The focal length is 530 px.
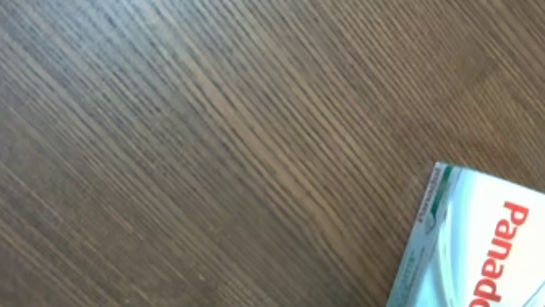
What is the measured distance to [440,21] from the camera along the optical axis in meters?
0.20

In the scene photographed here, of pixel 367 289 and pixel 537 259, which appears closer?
pixel 537 259

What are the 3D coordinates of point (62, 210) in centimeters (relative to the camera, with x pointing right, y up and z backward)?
(-7.3, -2.0, -19.7)

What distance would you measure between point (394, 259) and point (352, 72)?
75 millimetres

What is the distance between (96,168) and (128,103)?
26mm

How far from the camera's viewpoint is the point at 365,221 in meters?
0.20

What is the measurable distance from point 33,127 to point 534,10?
193mm

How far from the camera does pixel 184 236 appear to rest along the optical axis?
20.0 centimetres

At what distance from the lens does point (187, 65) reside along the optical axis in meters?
0.20

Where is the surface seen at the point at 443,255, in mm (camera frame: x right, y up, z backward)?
(61, -36, -180)

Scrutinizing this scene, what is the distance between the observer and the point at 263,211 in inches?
7.89

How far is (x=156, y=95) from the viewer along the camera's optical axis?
19.5cm

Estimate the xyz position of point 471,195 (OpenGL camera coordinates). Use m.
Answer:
(0.071, -0.015, -0.180)

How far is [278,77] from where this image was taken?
0.20 metres

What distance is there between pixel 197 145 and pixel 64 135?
4.5 cm

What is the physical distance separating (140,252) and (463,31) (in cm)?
14.8

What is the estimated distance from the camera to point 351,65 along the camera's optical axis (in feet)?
0.65

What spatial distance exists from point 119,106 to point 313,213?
0.08 meters

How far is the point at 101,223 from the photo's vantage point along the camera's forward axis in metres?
0.20
